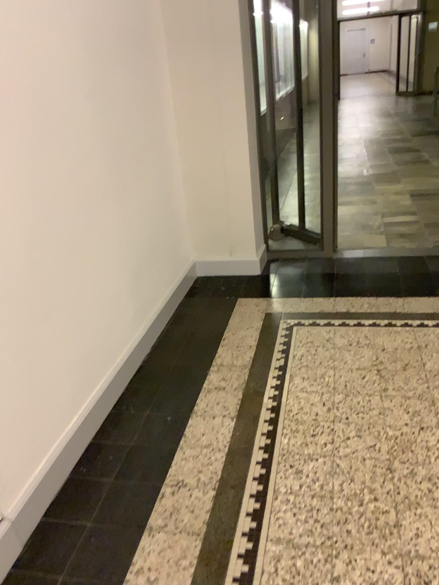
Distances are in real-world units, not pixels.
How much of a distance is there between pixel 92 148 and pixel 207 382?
3.86 feet

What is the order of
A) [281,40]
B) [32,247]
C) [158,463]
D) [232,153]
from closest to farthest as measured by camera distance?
[32,247]
[158,463]
[232,153]
[281,40]

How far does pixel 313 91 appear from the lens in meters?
3.46

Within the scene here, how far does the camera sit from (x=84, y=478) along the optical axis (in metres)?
1.96

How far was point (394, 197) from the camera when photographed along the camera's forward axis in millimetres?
4938

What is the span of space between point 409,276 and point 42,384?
248 cm

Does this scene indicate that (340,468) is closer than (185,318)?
Yes

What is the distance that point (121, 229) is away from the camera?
2.56 metres

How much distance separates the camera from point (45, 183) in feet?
6.19

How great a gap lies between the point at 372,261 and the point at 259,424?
1.93 metres

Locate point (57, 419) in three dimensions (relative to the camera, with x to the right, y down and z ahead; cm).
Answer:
(-61, 48, 196)

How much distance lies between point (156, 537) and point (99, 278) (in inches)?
43.8

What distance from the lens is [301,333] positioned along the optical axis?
2839 mm

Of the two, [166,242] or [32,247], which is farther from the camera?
[166,242]

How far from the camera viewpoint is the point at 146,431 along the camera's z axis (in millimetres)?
2177

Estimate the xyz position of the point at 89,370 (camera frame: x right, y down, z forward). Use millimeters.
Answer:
(-557, 333, 2237)

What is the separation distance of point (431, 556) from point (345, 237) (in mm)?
3012

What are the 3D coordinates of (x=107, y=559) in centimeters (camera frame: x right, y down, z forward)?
(-35, 83, 162)

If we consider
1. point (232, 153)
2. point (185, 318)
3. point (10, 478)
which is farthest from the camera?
point (232, 153)

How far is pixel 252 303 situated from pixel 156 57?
61.3 inches

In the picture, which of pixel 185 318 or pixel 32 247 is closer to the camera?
pixel 32 247

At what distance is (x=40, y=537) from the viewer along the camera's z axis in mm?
1713

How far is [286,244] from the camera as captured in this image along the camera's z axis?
385 centimetres
